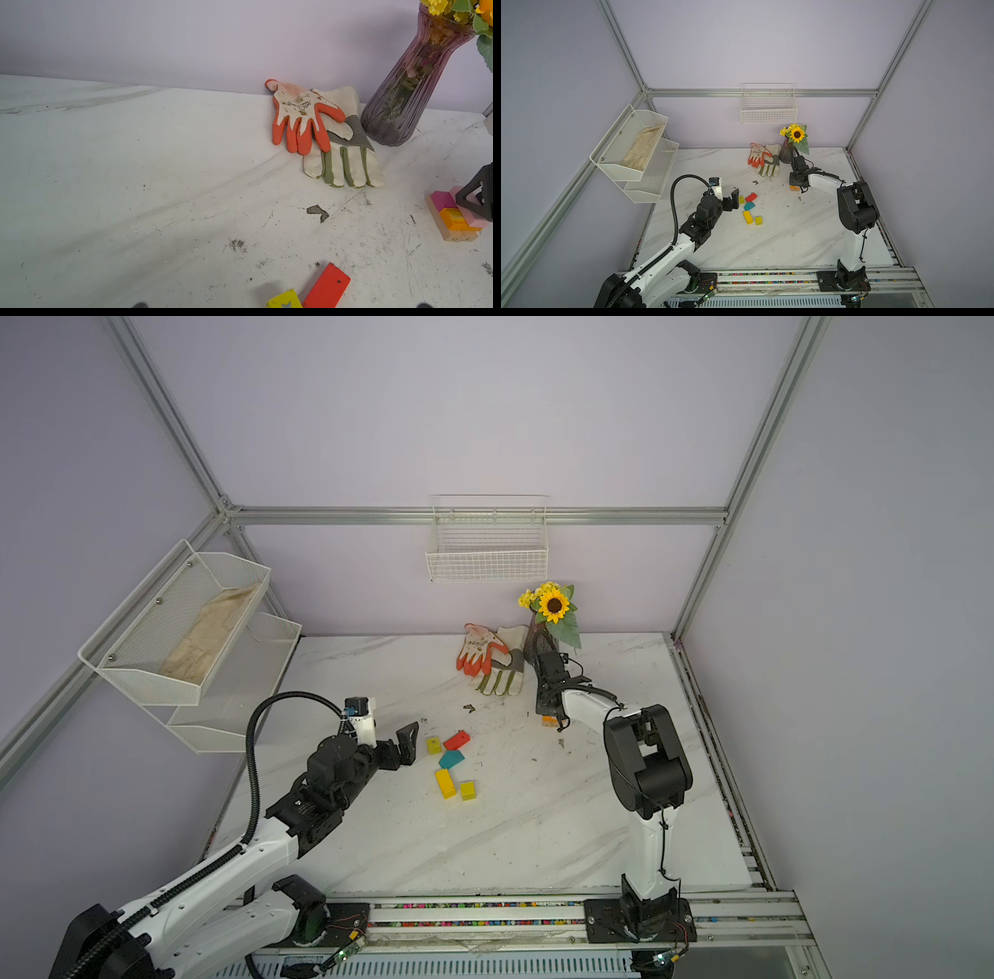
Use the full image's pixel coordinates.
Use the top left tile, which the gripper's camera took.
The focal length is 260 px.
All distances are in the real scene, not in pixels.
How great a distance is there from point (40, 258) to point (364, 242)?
1.185ft

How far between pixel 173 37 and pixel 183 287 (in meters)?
0.386

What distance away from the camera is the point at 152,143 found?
41.0 cm

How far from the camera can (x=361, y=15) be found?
18.94 inches

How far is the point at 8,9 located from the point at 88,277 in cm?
40.1

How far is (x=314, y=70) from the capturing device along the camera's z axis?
1.785 ft

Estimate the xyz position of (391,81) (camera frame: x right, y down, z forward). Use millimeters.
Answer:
(259, -122, 440)

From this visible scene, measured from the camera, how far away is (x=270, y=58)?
1.717ft

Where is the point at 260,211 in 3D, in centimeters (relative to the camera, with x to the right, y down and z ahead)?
(2.0, 7.2, 34.5)

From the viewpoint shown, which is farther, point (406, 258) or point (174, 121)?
point (174, 121)

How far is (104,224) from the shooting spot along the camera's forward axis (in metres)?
0.314

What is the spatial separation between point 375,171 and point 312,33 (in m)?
0.271

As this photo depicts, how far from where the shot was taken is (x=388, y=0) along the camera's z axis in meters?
0.466

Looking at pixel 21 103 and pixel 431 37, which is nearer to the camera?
pixel 431 37

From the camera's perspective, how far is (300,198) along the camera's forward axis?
368 millimetres

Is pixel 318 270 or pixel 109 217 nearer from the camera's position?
pixel 318 270

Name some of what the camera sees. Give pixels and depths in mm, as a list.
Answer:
- orange block [453, 219]: 333 mm
- red bar [325, 293]: 261 mm

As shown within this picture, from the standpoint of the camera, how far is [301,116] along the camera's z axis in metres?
0.468
